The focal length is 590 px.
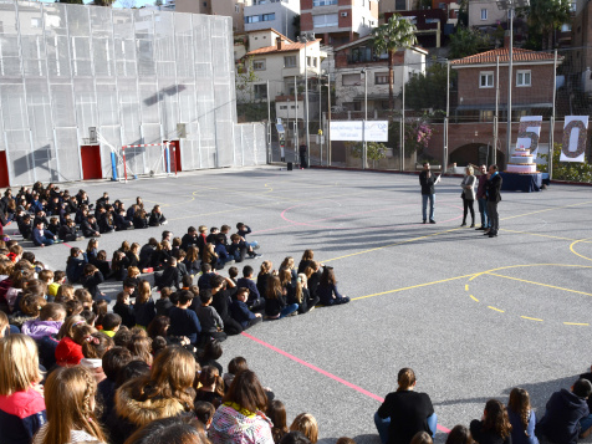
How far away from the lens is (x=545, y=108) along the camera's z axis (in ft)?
146

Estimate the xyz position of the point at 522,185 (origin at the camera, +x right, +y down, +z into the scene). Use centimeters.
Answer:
(1051, -167, 2728)

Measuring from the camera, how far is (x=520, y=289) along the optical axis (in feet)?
41.4

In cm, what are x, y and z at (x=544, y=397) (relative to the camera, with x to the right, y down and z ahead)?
(332, 234, 778)

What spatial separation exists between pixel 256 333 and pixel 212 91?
37477 mm

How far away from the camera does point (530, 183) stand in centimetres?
2712

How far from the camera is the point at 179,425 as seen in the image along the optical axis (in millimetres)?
2434

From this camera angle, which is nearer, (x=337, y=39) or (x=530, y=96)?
(x=530, y=96)

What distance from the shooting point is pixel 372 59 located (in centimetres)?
5881

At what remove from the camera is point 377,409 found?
7367mm

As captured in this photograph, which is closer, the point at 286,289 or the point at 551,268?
the point at 286,289

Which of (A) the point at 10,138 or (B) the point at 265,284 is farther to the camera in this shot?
(A) the point at 10,138

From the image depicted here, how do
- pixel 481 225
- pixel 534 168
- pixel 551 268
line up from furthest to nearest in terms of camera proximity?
pixel 534 168
pixel 481 225
pixel 551 268

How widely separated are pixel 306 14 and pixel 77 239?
6455 centimetres

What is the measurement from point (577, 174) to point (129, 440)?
3324 centimetres

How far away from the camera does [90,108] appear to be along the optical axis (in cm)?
4025

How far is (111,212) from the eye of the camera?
69.1 feet

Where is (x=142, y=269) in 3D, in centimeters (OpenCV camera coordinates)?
(-374, 116, 1460)

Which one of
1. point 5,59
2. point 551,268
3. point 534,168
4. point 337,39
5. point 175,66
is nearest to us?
point 551,268

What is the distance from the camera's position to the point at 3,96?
122ft

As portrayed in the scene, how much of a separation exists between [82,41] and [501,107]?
30.7m

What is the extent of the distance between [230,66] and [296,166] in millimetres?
9875

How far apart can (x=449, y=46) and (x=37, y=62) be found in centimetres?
4288
